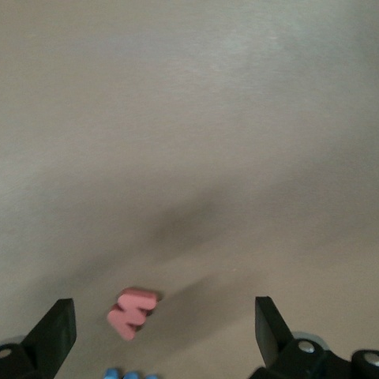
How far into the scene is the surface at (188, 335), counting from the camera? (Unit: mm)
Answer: Roughly 220 mm
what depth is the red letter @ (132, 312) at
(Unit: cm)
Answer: Roughly 20.6 cm
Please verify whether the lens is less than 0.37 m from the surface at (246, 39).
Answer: Yes
